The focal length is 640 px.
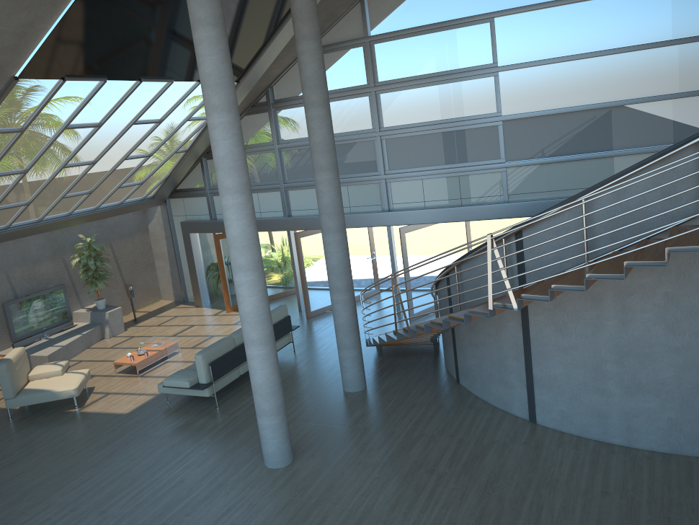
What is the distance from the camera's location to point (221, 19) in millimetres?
7042

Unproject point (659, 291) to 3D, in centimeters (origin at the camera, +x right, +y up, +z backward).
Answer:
(332, -31, -688)

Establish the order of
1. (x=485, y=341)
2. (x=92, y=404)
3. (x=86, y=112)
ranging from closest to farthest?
(x=485, y=341) → (x=86, y=112) → (x=92, y=404)

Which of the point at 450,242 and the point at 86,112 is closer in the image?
the point at 86,112

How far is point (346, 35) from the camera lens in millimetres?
12914

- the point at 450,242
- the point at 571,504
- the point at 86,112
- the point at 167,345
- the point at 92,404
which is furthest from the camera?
the point at 450,242

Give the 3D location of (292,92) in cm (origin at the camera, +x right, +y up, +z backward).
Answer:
(-122, 367, -1380)

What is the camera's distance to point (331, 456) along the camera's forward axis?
8.15 m

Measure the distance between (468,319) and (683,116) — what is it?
6.86 metres

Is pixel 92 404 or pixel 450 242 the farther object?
pixel 450 242

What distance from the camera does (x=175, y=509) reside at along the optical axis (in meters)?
7.39

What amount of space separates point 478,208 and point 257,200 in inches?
212

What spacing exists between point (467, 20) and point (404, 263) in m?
4.76

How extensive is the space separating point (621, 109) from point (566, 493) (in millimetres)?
7435

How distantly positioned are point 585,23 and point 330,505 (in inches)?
361

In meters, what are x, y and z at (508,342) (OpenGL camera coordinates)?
(2.08, -1.04, -8.40)

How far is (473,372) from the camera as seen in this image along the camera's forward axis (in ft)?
30.5

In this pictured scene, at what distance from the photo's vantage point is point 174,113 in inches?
484

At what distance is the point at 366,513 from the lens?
685 centimetres

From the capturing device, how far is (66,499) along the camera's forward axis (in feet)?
26.0

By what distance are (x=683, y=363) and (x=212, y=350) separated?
6.62 m

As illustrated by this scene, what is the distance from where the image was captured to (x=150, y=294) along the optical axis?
17.7 m

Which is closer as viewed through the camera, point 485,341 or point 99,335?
point 485,341
